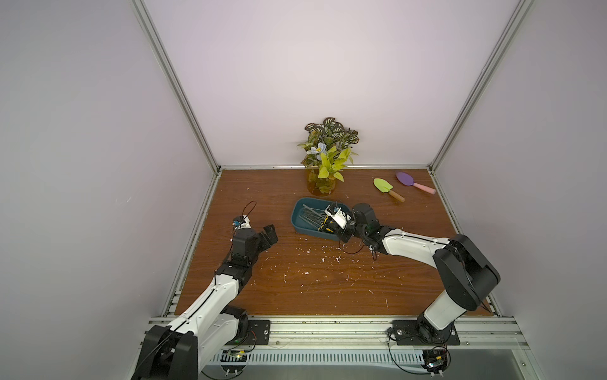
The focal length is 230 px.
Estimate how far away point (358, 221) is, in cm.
73.2
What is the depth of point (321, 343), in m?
0.74
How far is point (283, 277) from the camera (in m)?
0.87
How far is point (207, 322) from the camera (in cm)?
48.5
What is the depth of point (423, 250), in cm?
53.8
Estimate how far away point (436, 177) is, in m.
1.27
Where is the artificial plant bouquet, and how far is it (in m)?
(328, 144), 1.060 m
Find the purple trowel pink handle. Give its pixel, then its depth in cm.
(403, 177), 119.0 cm
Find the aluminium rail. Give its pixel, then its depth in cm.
(278, 332), 77.0 cm
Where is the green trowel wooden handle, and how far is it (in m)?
(385, 186), 1.153 m
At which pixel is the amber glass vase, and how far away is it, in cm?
(322, 187), 112.0 cm
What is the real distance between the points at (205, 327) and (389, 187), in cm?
95.6
